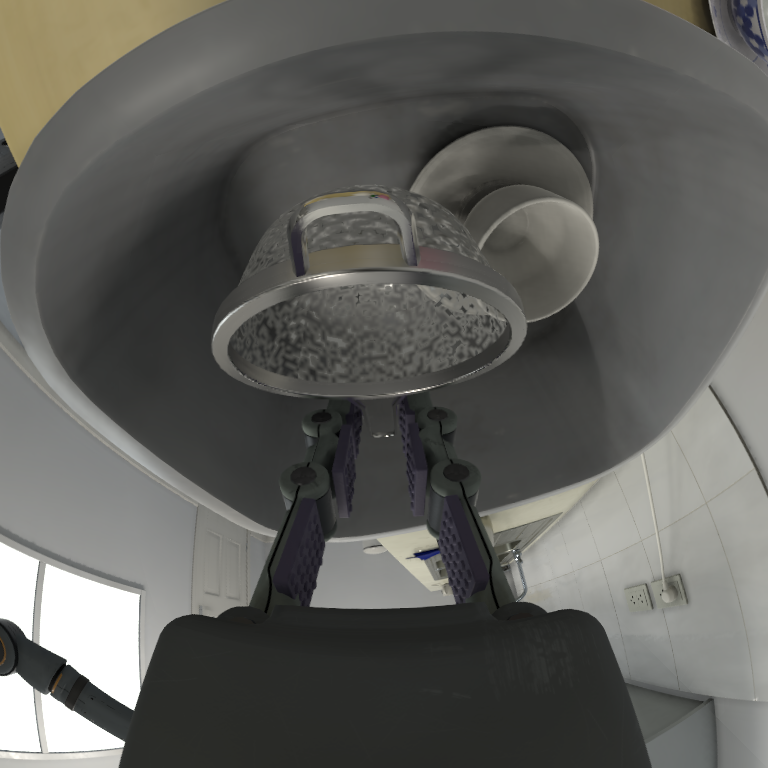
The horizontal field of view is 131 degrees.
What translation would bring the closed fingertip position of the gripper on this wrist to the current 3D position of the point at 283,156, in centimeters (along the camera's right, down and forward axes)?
(-5.9, -15.5, 2.7)

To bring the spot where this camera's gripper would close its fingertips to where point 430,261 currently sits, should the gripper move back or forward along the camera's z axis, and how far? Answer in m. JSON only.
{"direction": "back", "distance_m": 0.093}

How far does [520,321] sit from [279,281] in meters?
0.045

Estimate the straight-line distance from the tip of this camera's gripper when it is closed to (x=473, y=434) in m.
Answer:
0.173

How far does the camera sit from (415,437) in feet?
0.366

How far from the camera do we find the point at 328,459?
106mm

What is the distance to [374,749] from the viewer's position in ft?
0.077

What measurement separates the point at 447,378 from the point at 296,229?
0.074 meters

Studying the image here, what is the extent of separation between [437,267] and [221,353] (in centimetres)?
4.7

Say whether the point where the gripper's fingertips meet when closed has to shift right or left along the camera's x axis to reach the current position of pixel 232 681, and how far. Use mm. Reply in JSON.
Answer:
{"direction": "left", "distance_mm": 20}

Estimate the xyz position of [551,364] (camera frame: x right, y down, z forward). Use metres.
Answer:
(0.165, -0.019, 0.303)

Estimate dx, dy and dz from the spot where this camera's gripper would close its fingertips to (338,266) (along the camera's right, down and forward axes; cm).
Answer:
(-0.5, -3.3, -9.5)

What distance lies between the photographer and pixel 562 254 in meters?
0.199

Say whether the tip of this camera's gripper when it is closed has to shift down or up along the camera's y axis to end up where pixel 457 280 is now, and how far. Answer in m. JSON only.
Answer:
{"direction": "up", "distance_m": 0.032}

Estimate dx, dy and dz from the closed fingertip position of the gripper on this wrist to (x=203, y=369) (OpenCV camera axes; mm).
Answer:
(-103, -25, 38)

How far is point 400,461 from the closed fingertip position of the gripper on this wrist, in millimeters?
158

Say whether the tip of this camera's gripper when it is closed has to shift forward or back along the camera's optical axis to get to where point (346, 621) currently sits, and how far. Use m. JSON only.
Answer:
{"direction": "back", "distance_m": 0.093}

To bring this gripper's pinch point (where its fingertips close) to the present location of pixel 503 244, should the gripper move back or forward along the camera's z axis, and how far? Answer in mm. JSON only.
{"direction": "forward", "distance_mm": 81}

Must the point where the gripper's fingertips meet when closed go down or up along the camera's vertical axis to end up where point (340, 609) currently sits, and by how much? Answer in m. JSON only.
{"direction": "down", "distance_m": 0.022}

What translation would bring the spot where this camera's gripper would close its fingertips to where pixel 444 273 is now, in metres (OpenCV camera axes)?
(0.010, -0.033, -0.093)
